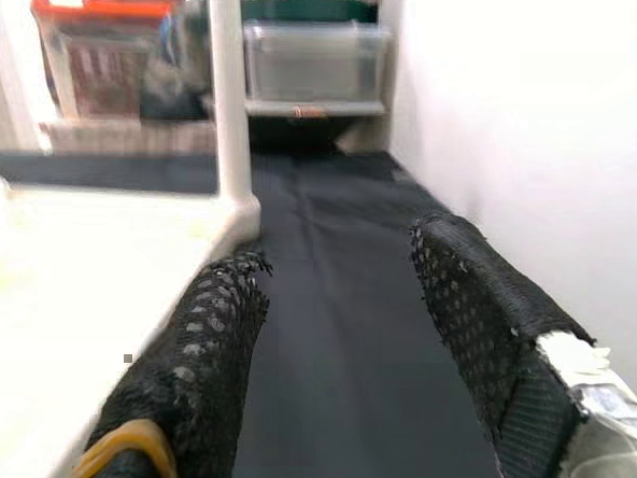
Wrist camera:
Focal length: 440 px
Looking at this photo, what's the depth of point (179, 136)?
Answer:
Approximately 1.159 meters.
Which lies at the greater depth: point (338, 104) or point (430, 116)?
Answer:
Point (338, 104).
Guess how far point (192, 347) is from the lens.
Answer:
Approximately 0.065 meters.
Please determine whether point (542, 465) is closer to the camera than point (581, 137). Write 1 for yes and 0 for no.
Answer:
1
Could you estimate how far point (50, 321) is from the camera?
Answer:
Approximately 0.331 meters.
